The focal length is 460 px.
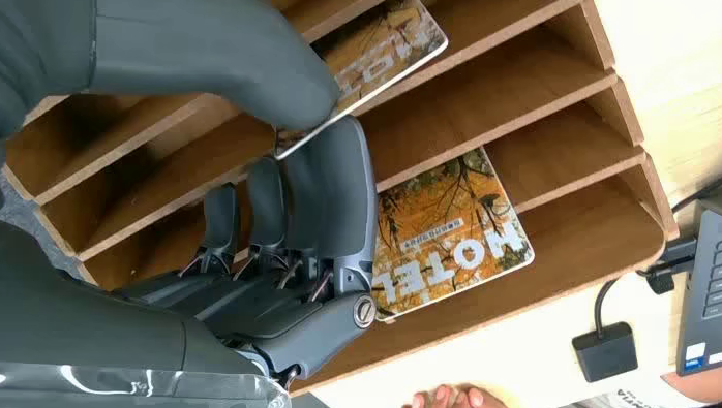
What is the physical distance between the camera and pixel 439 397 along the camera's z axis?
1.641 ft

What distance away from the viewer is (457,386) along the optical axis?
1.664ft

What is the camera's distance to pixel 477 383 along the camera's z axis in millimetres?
507

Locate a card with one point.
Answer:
(380,54)

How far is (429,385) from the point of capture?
502 millimetres
